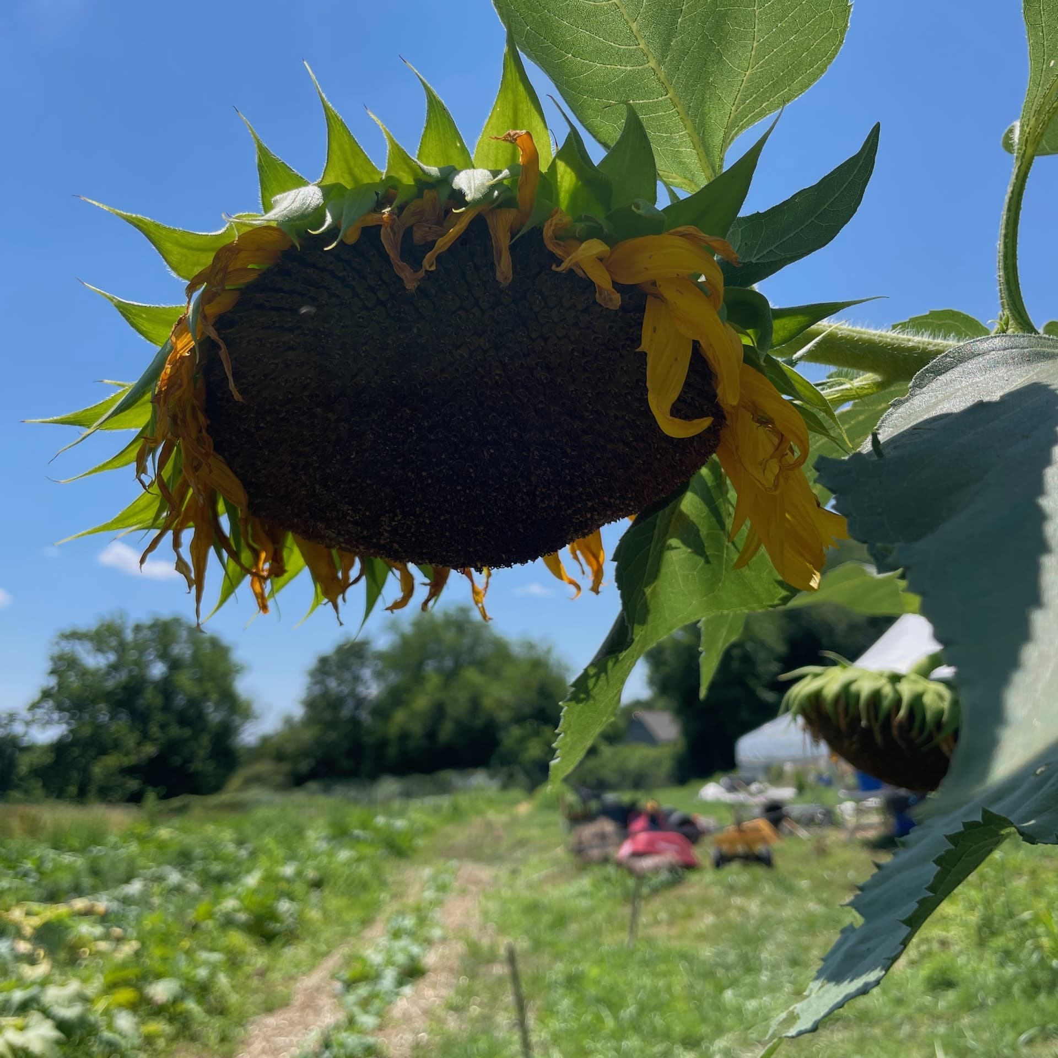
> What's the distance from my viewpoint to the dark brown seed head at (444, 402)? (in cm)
Roughly 56.6 cm
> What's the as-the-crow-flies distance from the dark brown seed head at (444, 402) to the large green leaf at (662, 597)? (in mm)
Roughly 119 mm
